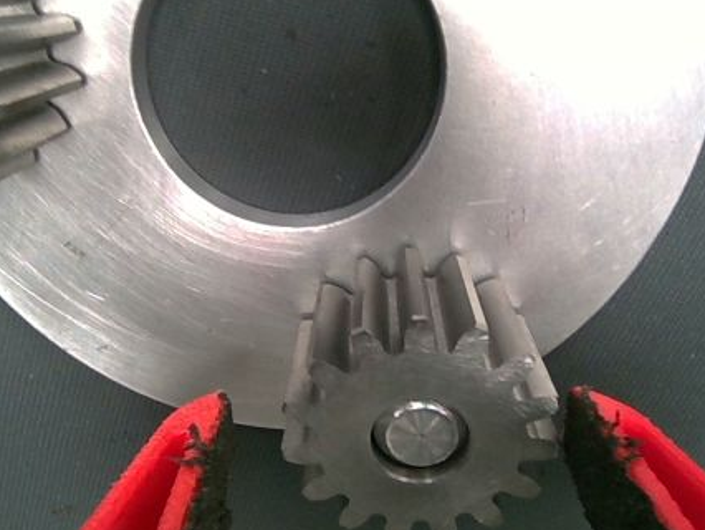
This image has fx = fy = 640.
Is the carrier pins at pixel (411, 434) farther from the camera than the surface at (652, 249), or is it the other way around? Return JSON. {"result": "surface at (652, 249)"}
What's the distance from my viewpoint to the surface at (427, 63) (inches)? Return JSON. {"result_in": 4.2}
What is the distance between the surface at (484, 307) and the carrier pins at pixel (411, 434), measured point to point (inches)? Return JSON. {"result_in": 1.0}
